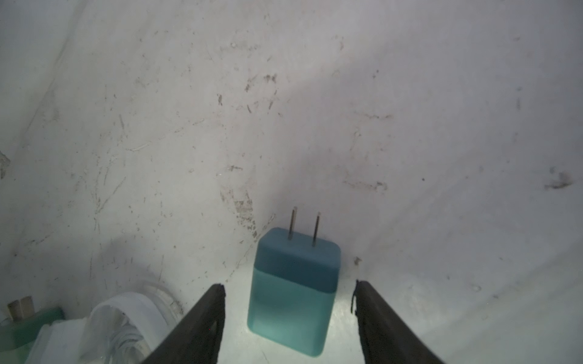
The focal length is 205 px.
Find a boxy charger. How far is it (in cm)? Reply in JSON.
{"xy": [294, 296], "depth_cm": 9.6}
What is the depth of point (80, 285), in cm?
16.8
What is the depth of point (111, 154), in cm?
15.8
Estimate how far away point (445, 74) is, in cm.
10.2
